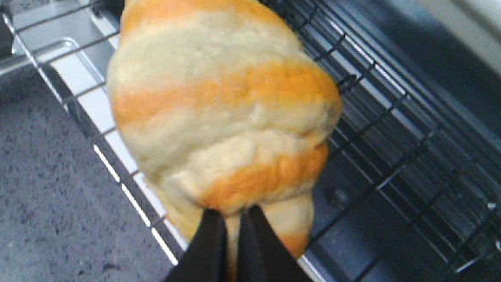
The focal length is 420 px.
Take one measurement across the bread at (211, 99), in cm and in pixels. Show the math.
True size ~ 5.7 cm
Edge pixels: (136, 160), (293, 34)
Size in pixels = sqrt((293 - 136)**2 + (160 - 34)**2) = 201 px
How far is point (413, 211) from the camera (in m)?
0.26
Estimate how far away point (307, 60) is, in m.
0.11
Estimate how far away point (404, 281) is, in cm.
23.7
